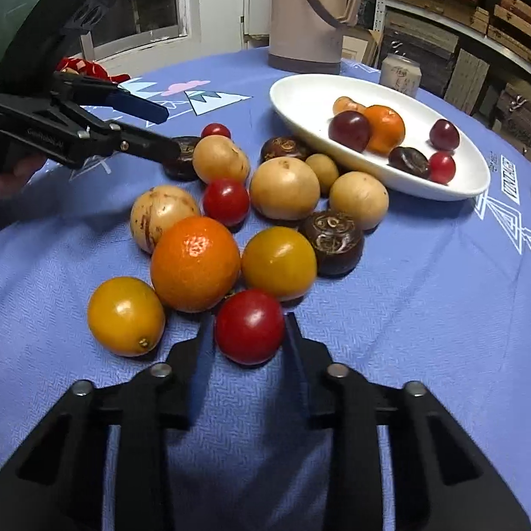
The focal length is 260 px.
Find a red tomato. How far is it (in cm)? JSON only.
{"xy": [250, 324], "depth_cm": 10.3}
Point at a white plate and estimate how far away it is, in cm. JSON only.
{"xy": [303, 100], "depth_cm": 27.6}
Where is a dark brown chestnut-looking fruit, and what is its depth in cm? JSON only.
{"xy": [336, 239], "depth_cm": 13.7}
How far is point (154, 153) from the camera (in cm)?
15.1
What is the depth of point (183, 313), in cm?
13.5
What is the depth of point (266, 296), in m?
0.11
